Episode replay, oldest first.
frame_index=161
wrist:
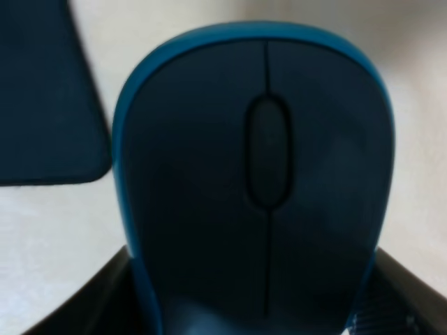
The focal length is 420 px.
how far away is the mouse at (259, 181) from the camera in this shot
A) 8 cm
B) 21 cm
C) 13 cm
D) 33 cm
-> A
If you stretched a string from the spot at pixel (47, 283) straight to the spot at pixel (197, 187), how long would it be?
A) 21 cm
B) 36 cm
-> A
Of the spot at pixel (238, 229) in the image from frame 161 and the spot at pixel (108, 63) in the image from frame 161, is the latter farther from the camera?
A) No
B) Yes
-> B
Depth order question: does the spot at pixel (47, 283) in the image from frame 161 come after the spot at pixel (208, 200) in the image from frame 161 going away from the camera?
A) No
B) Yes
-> B
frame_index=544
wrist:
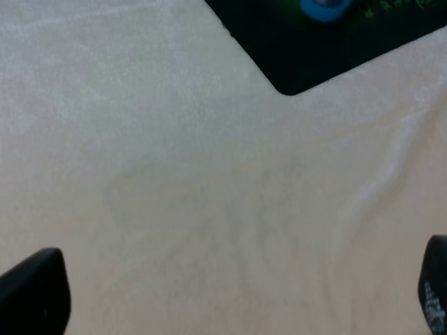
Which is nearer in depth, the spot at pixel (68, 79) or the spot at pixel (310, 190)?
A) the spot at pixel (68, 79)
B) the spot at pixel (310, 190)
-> B
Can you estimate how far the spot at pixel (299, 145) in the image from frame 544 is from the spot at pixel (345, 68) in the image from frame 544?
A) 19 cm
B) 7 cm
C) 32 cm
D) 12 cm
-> D
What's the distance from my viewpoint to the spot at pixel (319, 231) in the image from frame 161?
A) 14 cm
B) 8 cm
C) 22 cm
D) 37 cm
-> B
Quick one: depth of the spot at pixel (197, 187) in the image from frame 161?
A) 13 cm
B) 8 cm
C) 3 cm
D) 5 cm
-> B
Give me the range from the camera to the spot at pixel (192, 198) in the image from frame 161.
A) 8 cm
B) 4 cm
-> A
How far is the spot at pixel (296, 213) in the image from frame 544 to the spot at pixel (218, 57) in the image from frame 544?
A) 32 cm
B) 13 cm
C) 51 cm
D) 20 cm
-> D
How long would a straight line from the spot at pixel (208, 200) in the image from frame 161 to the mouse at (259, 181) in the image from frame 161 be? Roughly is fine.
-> 1 cm
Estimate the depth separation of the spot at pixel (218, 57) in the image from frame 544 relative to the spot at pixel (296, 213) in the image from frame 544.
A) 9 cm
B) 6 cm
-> A
